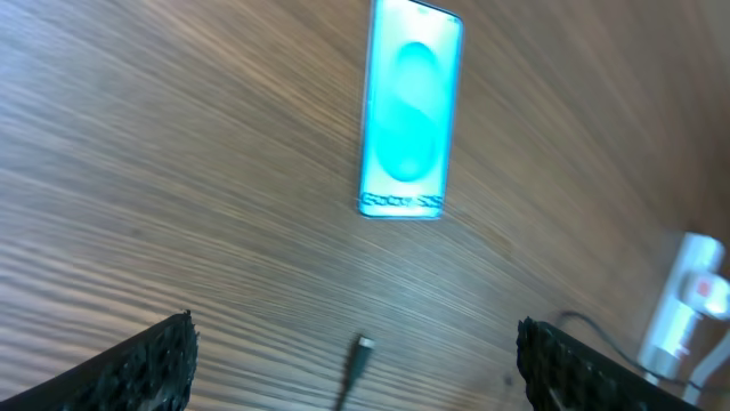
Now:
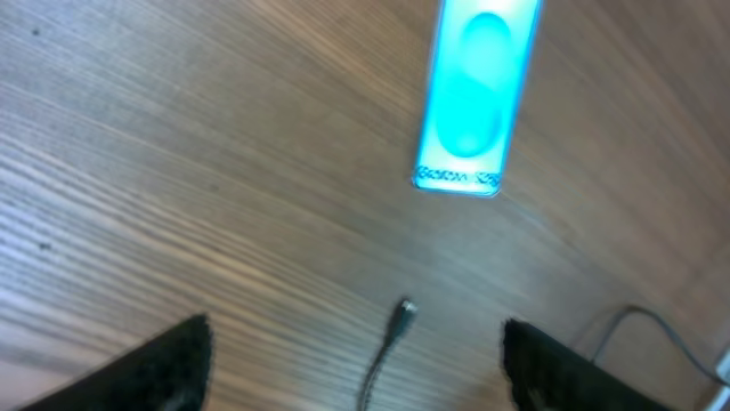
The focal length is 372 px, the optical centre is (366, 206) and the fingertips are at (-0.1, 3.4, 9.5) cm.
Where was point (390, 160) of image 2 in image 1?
[334, 188]
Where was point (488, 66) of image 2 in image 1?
[421, 92]
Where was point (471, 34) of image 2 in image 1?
[402, 62]
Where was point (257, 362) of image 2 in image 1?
out of view
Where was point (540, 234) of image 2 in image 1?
[482, 252]
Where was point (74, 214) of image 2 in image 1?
out of view
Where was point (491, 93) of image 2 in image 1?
[425, 117]
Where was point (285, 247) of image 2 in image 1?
[226, 293]
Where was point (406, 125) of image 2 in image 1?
[347, 151]
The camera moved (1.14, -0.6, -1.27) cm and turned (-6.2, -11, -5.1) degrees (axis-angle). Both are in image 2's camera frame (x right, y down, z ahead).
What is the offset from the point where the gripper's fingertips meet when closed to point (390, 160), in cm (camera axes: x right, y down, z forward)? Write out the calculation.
In image 1: (334, 188)
Lens distortion: small
Without the rotation = (334, 188) rotated by (6.2, 11, 5.1) degrees = (409, 148)
Parallax in x = 409 - 390 = 19 px
Pixels from centre = 409 - 366 = 43 px
Depth = (focal length · move right - pixels from centre · move ahead) / parallax = (372 · 1.14 - 43 · (-1.27)) / 19 = (424.08 - (-54.61)) / 19 = 478.69 / 19 = 25.2 cm
Right of the camera = (x - centre x) · depth / focal length = (390 - 366) · 25.2 / 372 = 1.6 cm
Down from the camera = (y - centre y) · depth / focal length = (160 - 206) · 25.2 / 372 = -3.1 cm
From the fingertips = (right, down, depth) - fingertips = (1.6, -3.1, 25.2) - (-0.1, 3.4, 9.5) = (1.7, -6.5, 15.7) cm
Between the fingers? no
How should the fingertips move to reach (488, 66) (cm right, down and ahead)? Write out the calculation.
In image 1: (421, 92)
Lens distortion: small
Without the rotation = (421, 92) rotated by (6.2, 11, 5.1) degrees = (514, 48)
Parallax in x = 514 - 488 = 26 px
Pixels from centre = 514 - 366 = 148 px
Depth = (focal length · move right - pixels from centre · move ahead) / parallax = (372 · 1.14 - 148 · (-1.27)) / 26 = (424.08 - (-187.96)) / 26 = 612.04 / 26 = 23.5 cm
Right of the camera = (x - centre x) · depth / focal length = (488 - 366) · 23.5 / 372 = 7.7 cm
Down from the camera = (y - centre y) · depth / focal length = (66 - 206) · 23.5 / 372 = -8.8 cm
From the fingertips = (right, down, depth) - fingertips = (7.7, -8.8, 23.5) - (-0.1, 3.4, 9.5) = (7.8, -12.2, 14.0) cm
Between the fingers? no
